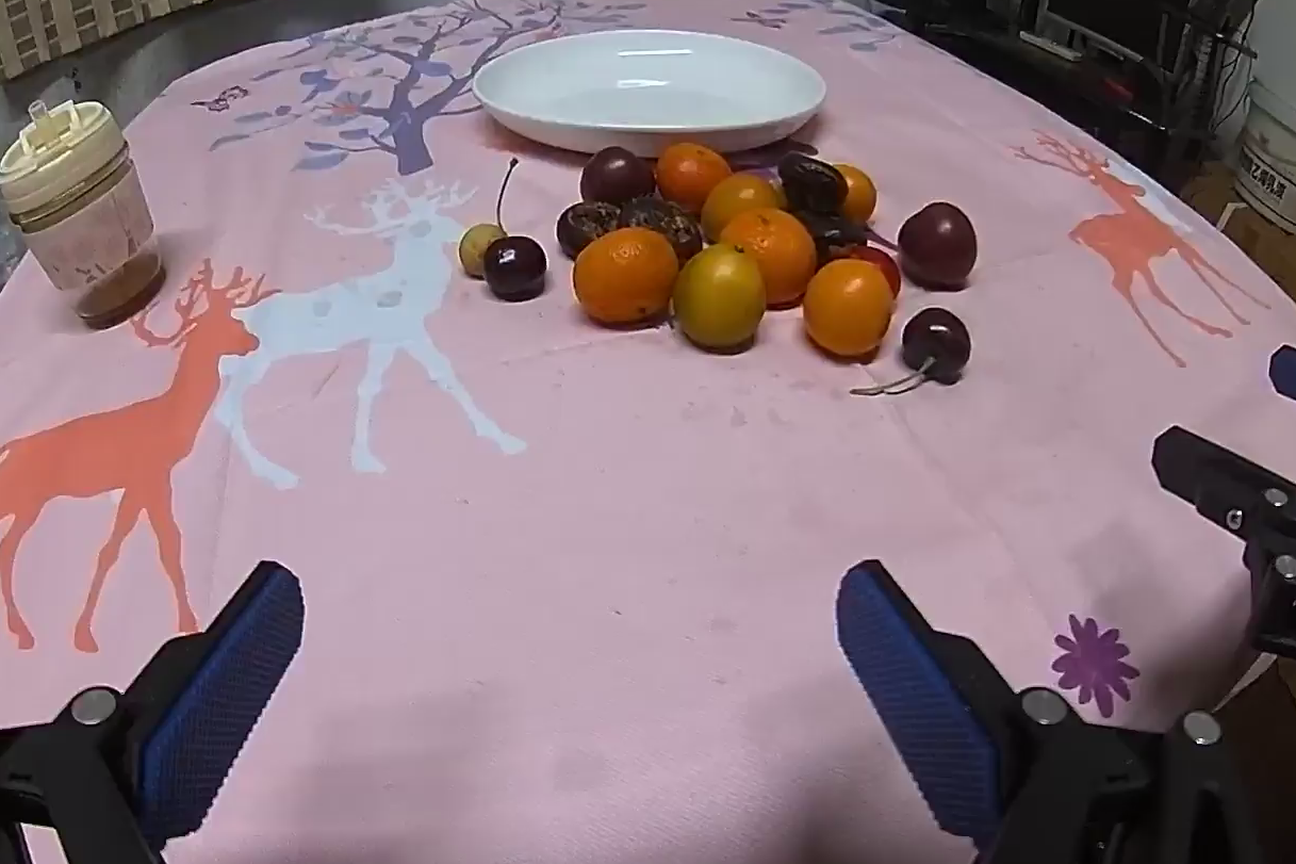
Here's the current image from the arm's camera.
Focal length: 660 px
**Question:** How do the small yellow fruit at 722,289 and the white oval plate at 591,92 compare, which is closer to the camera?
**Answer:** the small yellow fruit

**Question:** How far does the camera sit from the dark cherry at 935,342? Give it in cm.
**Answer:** 23.1 cm

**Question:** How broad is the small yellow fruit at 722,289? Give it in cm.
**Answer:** 3.7 cm

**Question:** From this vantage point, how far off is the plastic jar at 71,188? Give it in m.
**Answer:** 0.259 m

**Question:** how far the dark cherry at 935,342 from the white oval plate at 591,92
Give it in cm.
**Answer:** 35.8 cm

